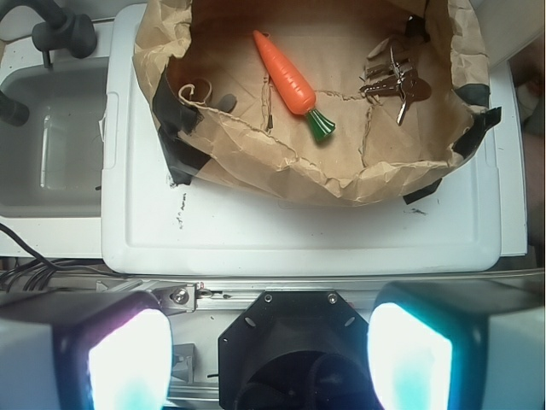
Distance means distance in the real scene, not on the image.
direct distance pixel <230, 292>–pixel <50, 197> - 25.0 centimeters
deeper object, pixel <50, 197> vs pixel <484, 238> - pixel <50, 197>
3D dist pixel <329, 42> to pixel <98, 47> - 26.1 centimeters
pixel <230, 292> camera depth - 28.2 centimeters
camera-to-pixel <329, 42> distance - 28.8 centimeters
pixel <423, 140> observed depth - 27.6 centimeters
